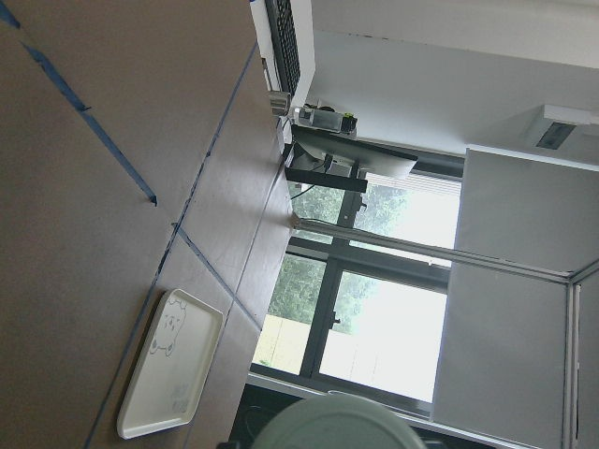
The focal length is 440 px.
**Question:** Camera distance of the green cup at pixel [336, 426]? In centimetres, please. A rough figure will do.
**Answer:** The z-distance from the camera to the green cup at pixel [336, 426] is 16 cm.

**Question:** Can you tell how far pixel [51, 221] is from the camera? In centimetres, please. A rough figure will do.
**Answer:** The estimated depth of pixel [51, 221] from the camera is 40 cm.

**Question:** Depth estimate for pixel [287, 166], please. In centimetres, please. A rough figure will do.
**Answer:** Pixel [287, 166] appears at a camera distance of 133 cm.

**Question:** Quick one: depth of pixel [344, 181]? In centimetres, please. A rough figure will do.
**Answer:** Along the camera's viewing axis, pixel [344, 181] is 132 cm out.

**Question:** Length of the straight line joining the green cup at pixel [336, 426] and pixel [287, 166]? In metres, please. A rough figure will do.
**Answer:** The green cup at pixel [336, 426] and pixel [287, 166] sit about 1.19 m from each other.

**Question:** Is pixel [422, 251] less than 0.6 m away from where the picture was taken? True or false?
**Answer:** false

